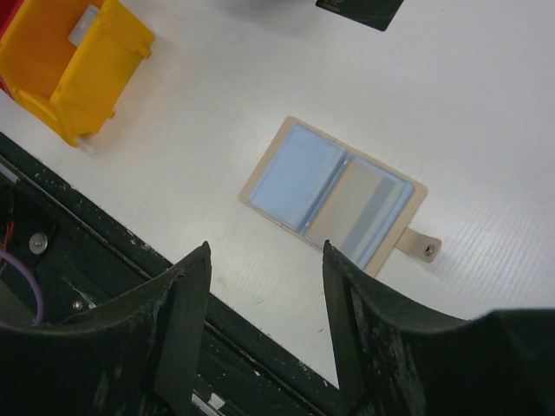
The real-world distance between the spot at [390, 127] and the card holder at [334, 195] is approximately 9 centimeters.
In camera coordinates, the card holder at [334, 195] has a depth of 33 centimeters.
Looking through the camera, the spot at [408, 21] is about 34 centimeters away.
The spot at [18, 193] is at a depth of 45 centimeters.
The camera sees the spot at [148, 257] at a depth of 39 centimeters.
